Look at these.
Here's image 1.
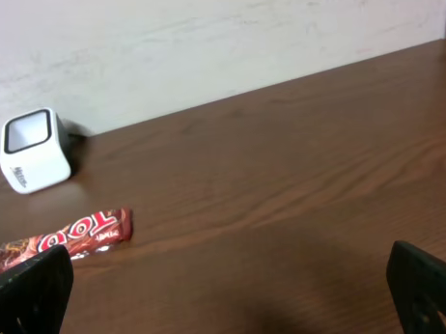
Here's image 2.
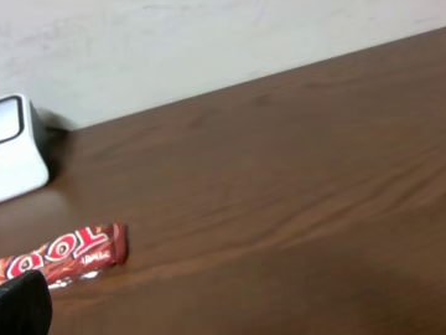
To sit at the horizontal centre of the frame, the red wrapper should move right.
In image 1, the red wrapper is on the left.
